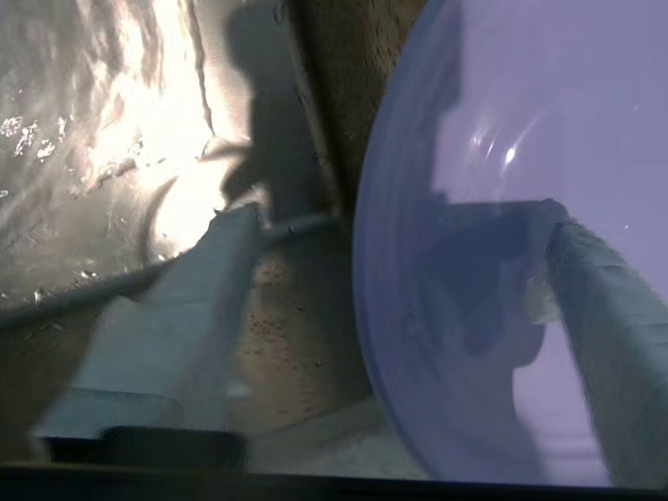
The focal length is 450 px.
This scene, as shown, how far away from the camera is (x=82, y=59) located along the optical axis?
315 millimetres

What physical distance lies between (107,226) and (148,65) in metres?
0.121

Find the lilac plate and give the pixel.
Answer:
[611, 139]

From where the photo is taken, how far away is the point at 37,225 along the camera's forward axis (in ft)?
1.110

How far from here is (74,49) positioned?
31.2 cm

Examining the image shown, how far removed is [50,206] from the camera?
13.27 inches

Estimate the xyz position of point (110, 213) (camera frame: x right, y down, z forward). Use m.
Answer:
(-0.166, -0.028, 0.345)

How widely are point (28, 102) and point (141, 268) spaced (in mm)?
133

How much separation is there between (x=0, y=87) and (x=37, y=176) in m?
0.060

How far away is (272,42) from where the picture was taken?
0.331 m

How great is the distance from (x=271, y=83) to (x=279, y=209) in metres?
0.094

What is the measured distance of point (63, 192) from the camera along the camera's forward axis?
33.6cm

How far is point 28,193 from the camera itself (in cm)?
33.2

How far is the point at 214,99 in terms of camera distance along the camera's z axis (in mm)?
339

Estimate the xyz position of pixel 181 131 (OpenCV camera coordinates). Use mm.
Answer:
(-113, -88, 341)
